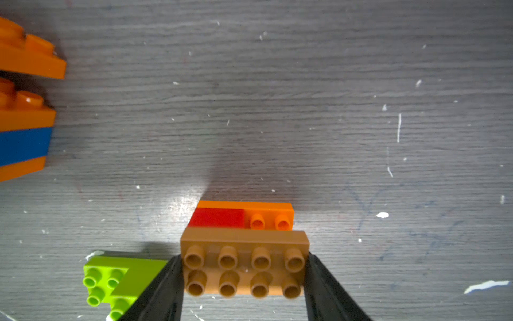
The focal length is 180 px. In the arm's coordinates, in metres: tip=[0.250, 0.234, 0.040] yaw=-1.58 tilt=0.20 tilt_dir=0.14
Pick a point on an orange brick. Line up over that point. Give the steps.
Orange brick: pixel (267, 219)
Spot straight below the gripper: (250, 264)
Offset right in the image ≈ 0.010 m
Offset up in the image ≈ 0.013 m
Image right, in the arm's axes = (cos(yaw), sin(yaw)) = (cos(-1.58), sin(-1.58)) = (-0.009, -1.000)
Image up, in the arm's axes = (-sin(yaw), cos(yaw)) = (1.000, -0.009)
Move = offset right · image right + offset up · image up = 0.010 · (-0.009, -1.000) + 0.013 · (1.000, -0.009) = (0.013, -0.010) m
Goal = tip + move = (0.250, 0.234) + (0.013, -0.010) = (0.263, 0.224) m
Length of the move = √(0.013² + (-0.010)²) = 0.016 m
Lined up already (within 0.02 m)? 0.016 < 0.02, so yes
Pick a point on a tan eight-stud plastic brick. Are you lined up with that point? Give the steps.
Tan eight-stud plastic brick: pixel (244, 266)
Spot straight below the gripper: (250, 264)
Offset right in the image ≈ -0.002 m
Offset up in the image ≈ 0.006 m
Image right, in the arm's axes = (cos(yaw), sin(yaw)) = (cos(-1.58), sin(-1.58)) = (-0.009, -1.000)
Image up, in the arm's axes = (-sin(yaw), cos(yaw)) = (1.000, -0.009)
Move = offset right · image right + offset up · image up = -0.002 · (-0.009, -1.000) + 0.006 · (1.000, -0.009) = (0.006, 0.002) m
Goal = tip + move = (0.250, 0.234) + (0.006, 0.002) = (0.256, 0.236) m
Length of the move = √(0.006² + 0.002²) = 0.006 m
Lined up (within 0.02 m)? 0.006 < 0.02, so yes
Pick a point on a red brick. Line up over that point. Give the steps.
Red brick: pixel (216, 218)
Spot straight below the gripper: (250, 264)
Offset right in the image ≈ -0.019 m
Offset up in the image ≈ 0.019 m
Image right, in the arm's axes = (cos(yaw), sin(yaw)) = (cos(-1.58), sin(-1.58)) = (-0.009, -1.000)
Image up, in the arm's axes = (-sin(yaw), cos(yaw)) = (1.000, -0.009)
Move = offset right · image right + offset up · image up = -0.019 · (-0.009, -1.000) + 0.019 · (1.000, -0.009) = (0.019, 0.019) m
Goal = tip + move = (0.250, 0.234) + (0.019, 0.019) = (0.269, 0.253) m
Length of the move = √(0.019² + 0.019²) = 0.027 m
Lined up already (within 0.02 m)? 0.027 ≥ 0.02, so no
